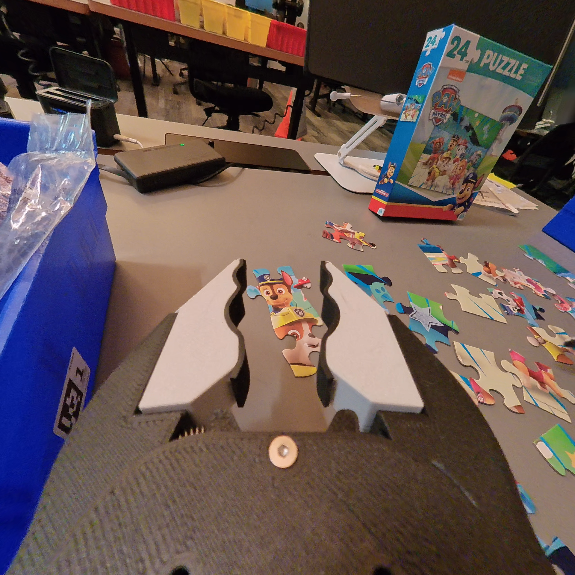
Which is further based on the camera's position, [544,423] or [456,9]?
[456,9]

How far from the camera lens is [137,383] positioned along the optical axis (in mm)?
68

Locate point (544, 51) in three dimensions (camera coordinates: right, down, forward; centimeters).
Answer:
(41.0, -37.7, 38.4)

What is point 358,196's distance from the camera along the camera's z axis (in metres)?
0.435

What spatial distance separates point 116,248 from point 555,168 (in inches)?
121.15

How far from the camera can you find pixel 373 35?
295mm

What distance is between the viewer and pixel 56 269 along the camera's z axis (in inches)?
4.07

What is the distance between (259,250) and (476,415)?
0.238 meters

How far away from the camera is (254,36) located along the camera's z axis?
1203mm

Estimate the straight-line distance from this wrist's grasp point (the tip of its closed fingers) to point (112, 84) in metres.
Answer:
0.412

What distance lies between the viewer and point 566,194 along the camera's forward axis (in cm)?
296.0

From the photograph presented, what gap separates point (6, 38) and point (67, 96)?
1.365 meters

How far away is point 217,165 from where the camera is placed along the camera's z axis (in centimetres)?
35.0

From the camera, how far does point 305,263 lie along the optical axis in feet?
0.906

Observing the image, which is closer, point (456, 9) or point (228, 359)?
point (228, 359)

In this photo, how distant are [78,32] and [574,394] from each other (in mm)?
1957

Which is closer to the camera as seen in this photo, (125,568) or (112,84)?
(125,568)

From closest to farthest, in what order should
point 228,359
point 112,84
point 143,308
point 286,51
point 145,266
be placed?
point 228,359 → point 143,308 → point 145,266 → point 112,84 → point 286,51

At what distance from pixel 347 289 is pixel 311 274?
0.519 ft

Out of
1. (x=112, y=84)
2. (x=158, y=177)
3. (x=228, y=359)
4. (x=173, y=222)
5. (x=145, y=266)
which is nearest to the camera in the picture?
(x=228, y=359)

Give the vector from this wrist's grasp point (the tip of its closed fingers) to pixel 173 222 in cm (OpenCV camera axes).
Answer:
(-12.9, -5.9, 12.1)

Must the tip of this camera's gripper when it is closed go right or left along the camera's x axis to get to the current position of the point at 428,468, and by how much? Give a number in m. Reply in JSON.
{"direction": "right", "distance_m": 0.028}

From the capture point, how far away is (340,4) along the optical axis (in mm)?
272

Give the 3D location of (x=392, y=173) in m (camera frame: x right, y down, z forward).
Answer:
(0.153, -0.166, 0.352)

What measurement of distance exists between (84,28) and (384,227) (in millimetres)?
1675

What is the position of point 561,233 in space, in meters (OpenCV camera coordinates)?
(0.554, -0.109, 0.488)

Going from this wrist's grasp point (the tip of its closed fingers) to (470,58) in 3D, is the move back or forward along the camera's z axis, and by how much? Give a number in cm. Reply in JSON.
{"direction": "forward", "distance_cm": 13.1}
